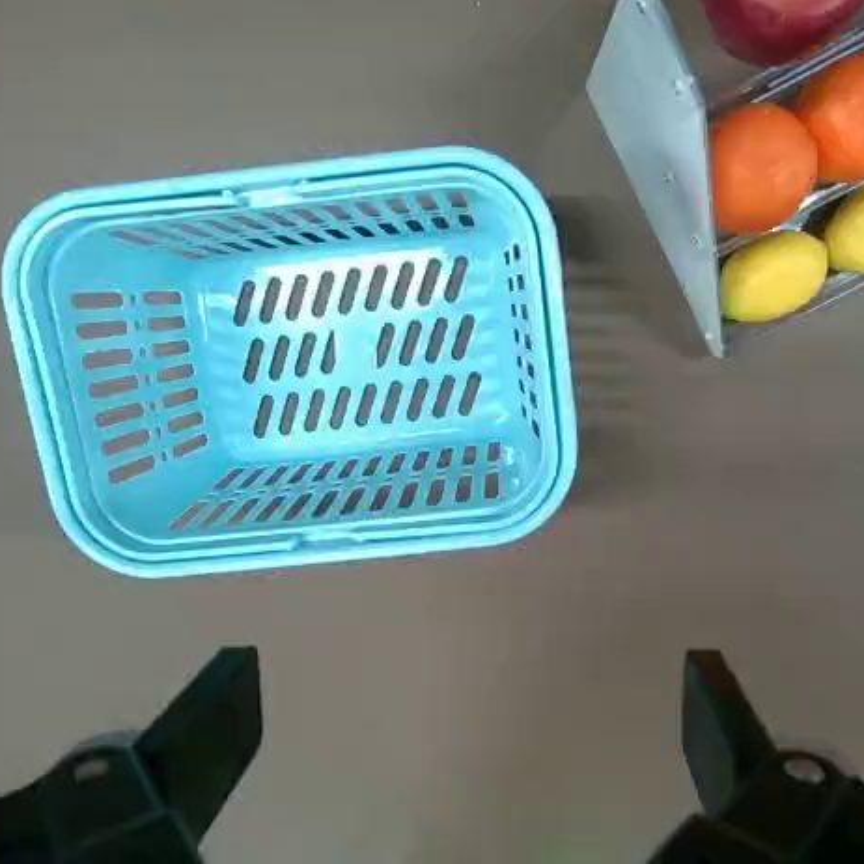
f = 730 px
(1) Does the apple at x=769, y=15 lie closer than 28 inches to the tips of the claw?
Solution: yep
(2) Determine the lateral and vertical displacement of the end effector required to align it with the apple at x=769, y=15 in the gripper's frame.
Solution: right: 4.6 inches, up: 8.3 inches
